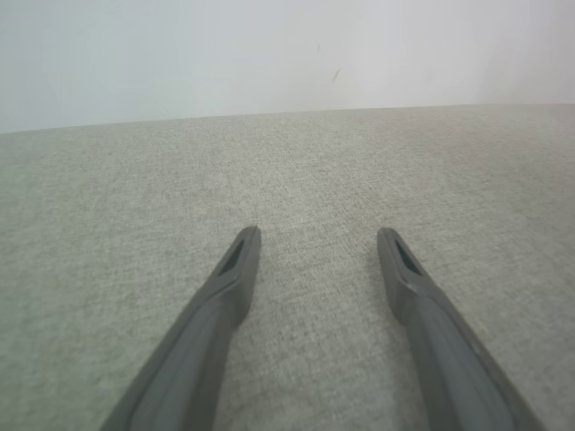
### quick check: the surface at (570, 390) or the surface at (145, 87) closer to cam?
the surface at (570, 390)

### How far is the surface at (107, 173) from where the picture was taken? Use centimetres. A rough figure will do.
roughly 15 cm

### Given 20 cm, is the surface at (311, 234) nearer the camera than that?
yes

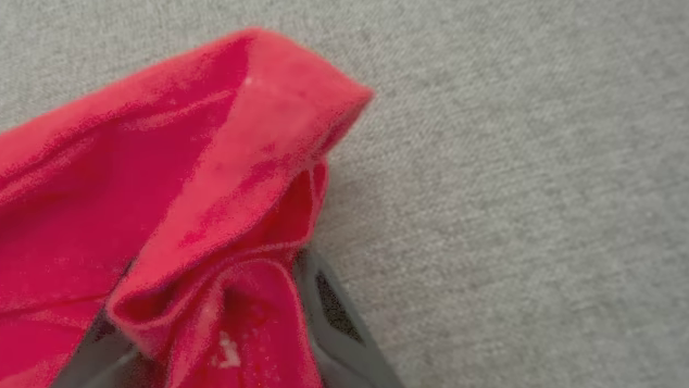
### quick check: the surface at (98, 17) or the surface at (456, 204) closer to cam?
the surface at (456, 204)

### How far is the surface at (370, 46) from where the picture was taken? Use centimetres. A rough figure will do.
roughly 13 cm

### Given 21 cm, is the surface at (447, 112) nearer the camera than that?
yes

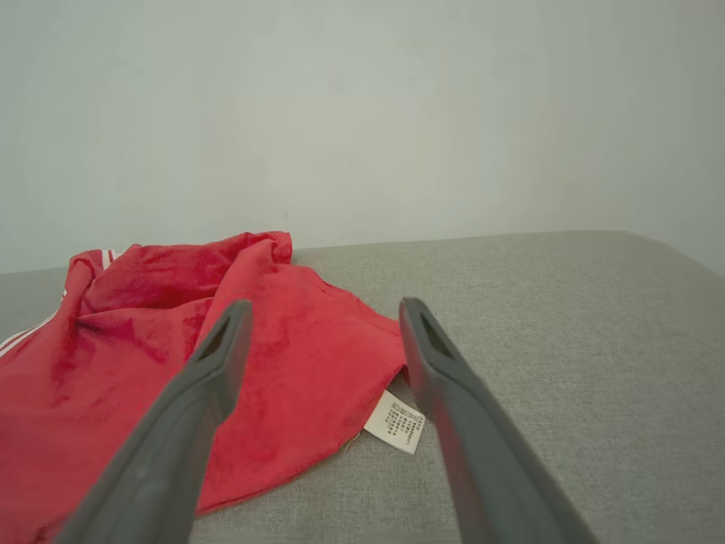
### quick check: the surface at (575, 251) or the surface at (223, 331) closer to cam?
the surface at (223, 331)

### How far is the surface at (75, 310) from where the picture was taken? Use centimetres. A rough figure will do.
roughly 31 cm

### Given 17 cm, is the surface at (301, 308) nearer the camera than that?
no

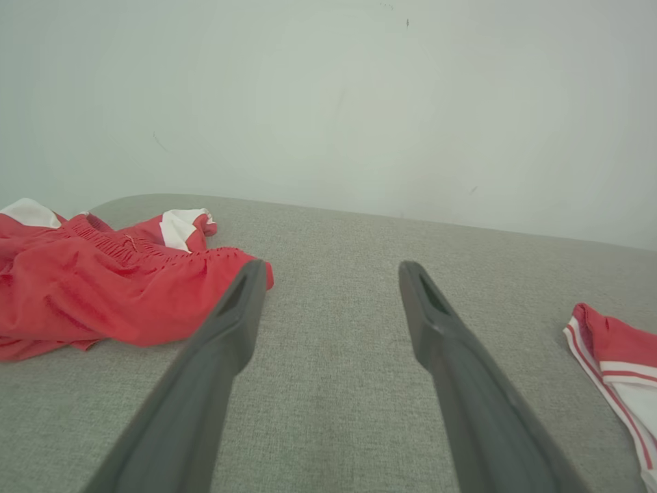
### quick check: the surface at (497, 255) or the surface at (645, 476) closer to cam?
the surface at (645, 476)

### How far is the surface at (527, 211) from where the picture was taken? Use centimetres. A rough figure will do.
roughly 64 cm

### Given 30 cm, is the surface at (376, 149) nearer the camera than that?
no

